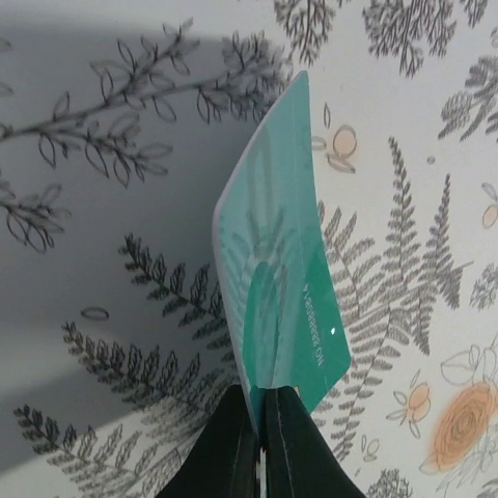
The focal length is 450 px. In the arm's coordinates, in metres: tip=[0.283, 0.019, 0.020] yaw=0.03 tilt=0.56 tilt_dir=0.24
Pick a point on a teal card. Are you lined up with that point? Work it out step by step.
Teal card: at (272, 267)
Where the gripper would land: (227, 372)
Error right in the image: about 0.011 m
Error up in the image: about 0.027 m
Image right, in the arm's axes = (cos(yaw), sin(yaw)) = (cos(0.03), sin(0.03)) = (1.000, 0.030)
Image up, in the arm's axes = (-sin(yaw), cos(yaw)) = (-0.030, 1.000)
Move = error right * image right + error up * image up = 0.011 * (1.000, 0.030) + 0.027 * (-0.030, 1.000) = (0.010, 0.027) m
Target = tip + move = (0.283, 0.019) + (0.010, 0.027) = (0.293, 0.046) m
Distance to move = sqrt(0.010^2 + 0.027^2) = 0.029 m
Lined up (within 0.02 m)? 0.029 >= 0.02, so no
